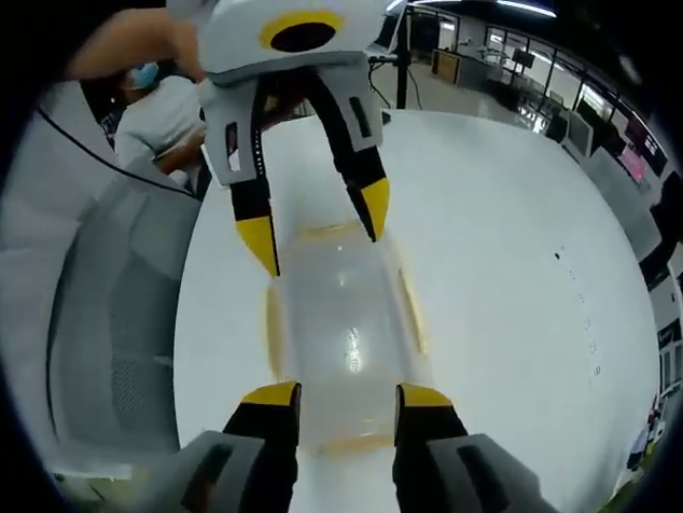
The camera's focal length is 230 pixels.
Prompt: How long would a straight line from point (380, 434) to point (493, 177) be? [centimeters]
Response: 45.7

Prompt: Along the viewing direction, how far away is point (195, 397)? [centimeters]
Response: 18.7

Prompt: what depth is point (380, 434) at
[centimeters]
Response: 16.5

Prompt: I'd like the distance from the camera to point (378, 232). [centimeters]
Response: 16.4

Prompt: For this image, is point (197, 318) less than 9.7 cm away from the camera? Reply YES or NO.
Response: NO.

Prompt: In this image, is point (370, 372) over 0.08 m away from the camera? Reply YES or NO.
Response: YES.

